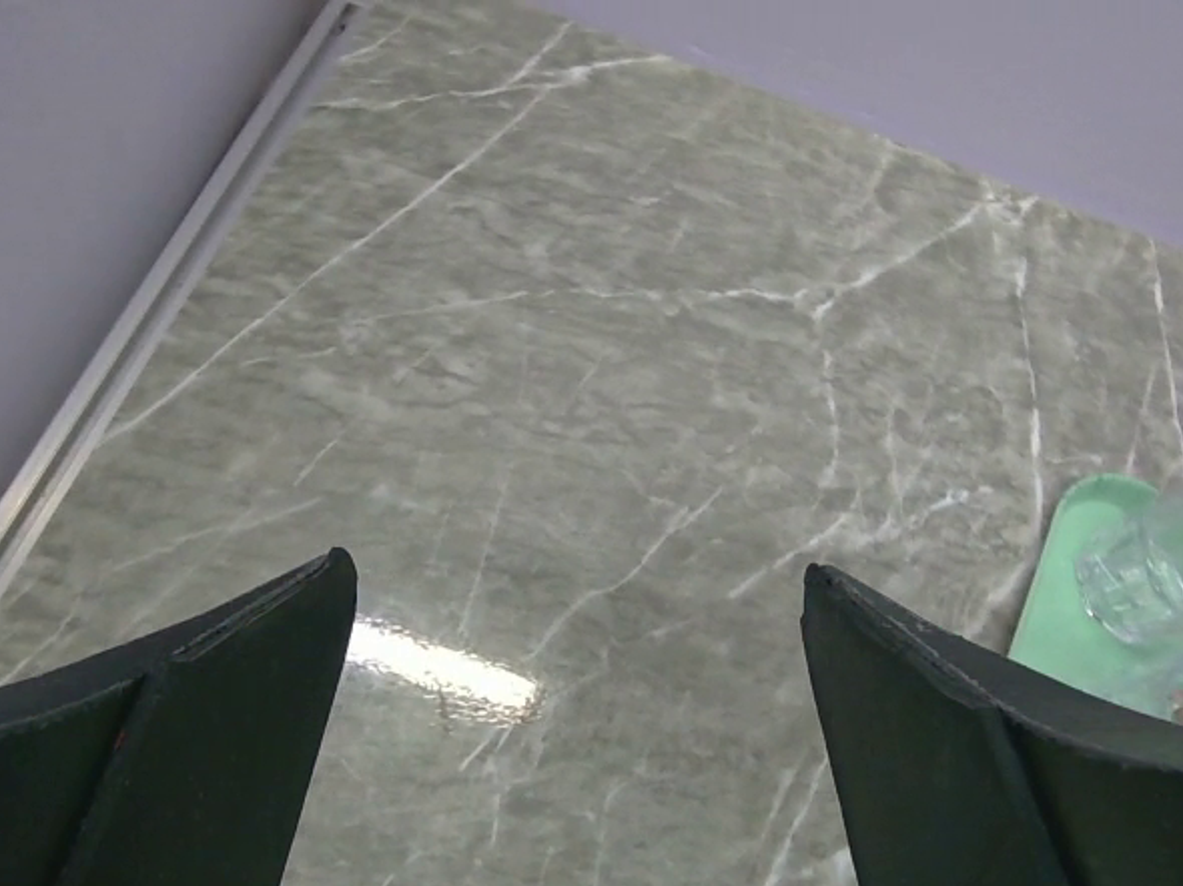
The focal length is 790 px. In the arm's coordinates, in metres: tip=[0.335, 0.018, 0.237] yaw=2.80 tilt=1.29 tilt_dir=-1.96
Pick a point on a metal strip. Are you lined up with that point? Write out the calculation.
Metal strip: pixel (11, 532)
Where the gripper would land if lowered vertically: (503, 718)
Offset right in the image: about -0.230 m
Offset up in the image: about 0.075 m
Image right, in the arm's axes = (cos(yaw), sin(yaw)) = (cos(2.80), sin(2.80)) = (-0.942, 0.335)
Image up, in the arm's axes = (-sin(yaw), cos(yaw)) = (-0.335, -0.942)
Move = offset right * image right + offset up * image up = -0.230 * (-0.942, 0.335) + 0.075 * (-0.335, -0.942) = (0.192, -0.148) m
Target = tip + move = (0.335, 0.018) + (0.192, -0.148) = (0.527, -0.130) m
Length of the move = sqrt(0.192^2 + (-0.148)^2) = 0.242 m
Lined up (within 0.02 m)? 0.242 >= 0.02, so no
